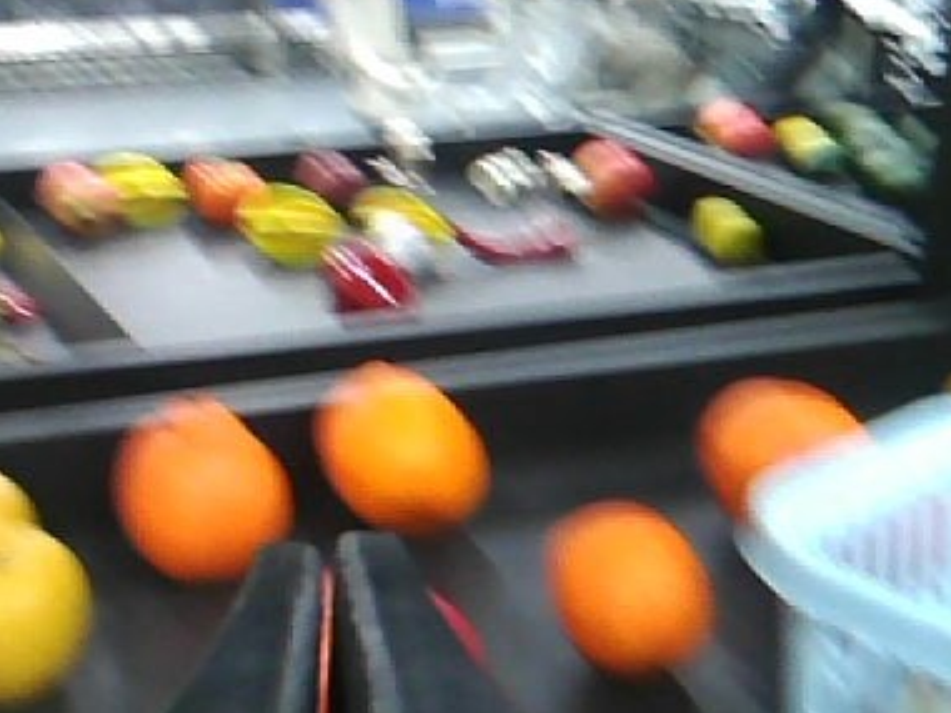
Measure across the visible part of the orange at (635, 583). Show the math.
Physical size: about 7.3 cm
Endpoints: (557, 610), (699, 562)
Size in pixels = sqrt((699 - 557)^2 + (610 - 562)^2) = 150 px
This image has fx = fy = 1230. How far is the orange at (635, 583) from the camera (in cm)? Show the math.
Distance = focal length * physical size / size in pixels = 1230 * 7.3 / 150 = 59.9 cm
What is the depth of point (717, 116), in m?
1.680
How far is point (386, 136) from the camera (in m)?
1.600
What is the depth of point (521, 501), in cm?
80.6
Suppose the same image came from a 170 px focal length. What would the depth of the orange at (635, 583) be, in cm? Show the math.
Distance = focal length * physical size / size in pixels = 170 * 7.3 / 150 = 8.3 cm
